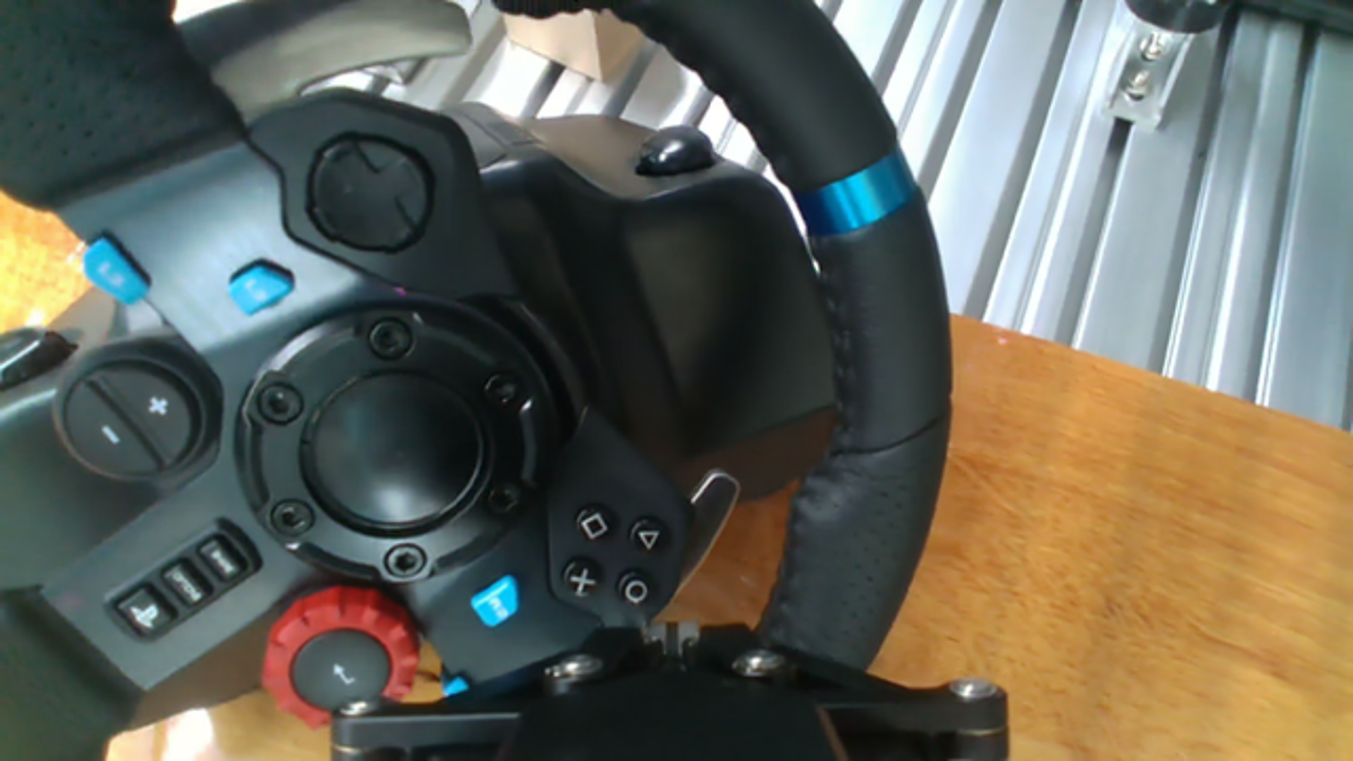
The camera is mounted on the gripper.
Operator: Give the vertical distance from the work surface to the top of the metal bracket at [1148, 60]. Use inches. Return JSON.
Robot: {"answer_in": 0.9}
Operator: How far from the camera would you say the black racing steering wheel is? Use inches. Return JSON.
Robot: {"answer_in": 7.4}
